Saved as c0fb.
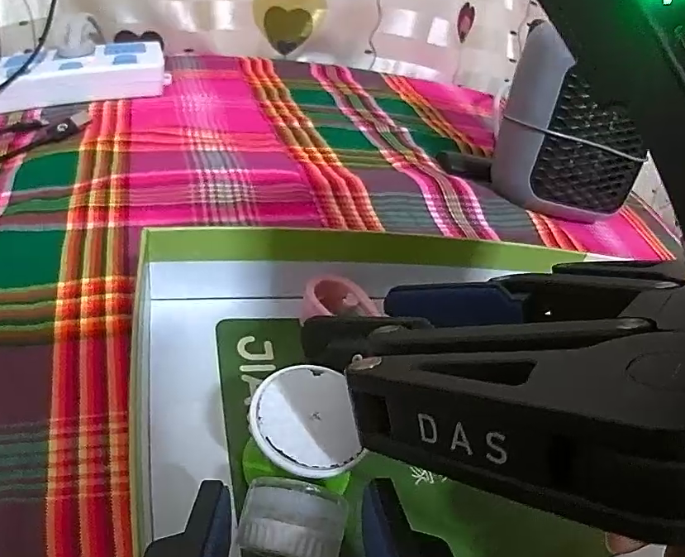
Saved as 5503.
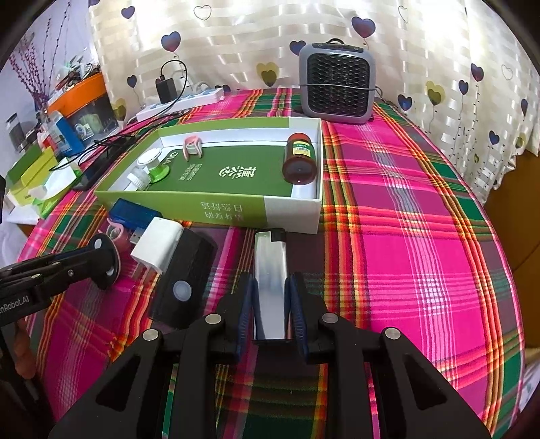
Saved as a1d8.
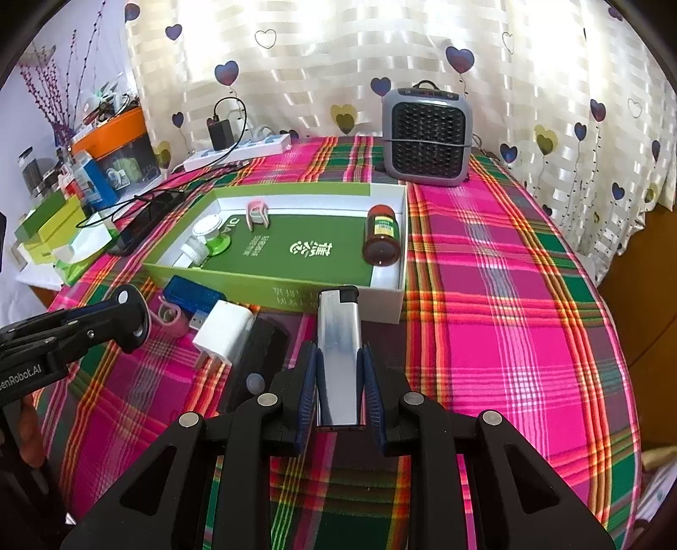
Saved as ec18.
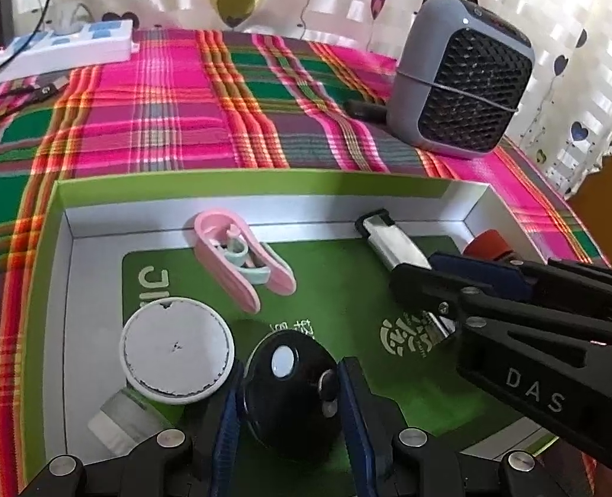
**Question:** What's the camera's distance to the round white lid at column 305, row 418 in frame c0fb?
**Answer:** About 12.7 cm

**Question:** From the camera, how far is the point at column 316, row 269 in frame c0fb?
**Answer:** About 19.8 cm

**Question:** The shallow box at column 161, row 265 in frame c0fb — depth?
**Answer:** About 17.7 cm

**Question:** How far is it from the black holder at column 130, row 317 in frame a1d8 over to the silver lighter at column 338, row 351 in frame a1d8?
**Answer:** About 12.9 cm

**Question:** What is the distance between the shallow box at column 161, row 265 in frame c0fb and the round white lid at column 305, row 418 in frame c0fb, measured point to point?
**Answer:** About 8.6 cm

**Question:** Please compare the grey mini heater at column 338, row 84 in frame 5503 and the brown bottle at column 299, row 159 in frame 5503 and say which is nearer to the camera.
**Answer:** The brown bottle

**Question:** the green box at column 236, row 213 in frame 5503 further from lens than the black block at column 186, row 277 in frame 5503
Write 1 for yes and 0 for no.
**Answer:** 1

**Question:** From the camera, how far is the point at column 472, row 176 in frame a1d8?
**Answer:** About 34.9 cm

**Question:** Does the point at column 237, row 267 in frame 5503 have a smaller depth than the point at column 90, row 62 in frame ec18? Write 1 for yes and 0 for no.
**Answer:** 1

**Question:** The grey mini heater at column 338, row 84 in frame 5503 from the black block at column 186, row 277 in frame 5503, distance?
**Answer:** About 30.5 cm

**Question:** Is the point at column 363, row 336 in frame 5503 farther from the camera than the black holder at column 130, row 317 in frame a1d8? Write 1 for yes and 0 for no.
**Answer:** 0

